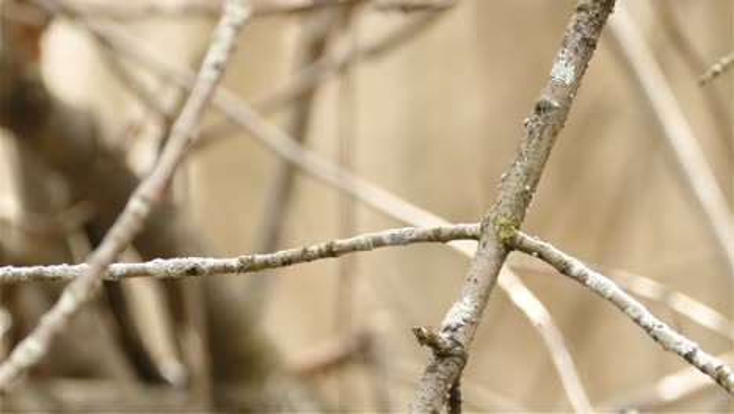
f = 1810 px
<question>At what distance from the camera does the bare tree branch at (355, 192) appear? In cm, please. Number only.</question>
<answer>79.2</answer>
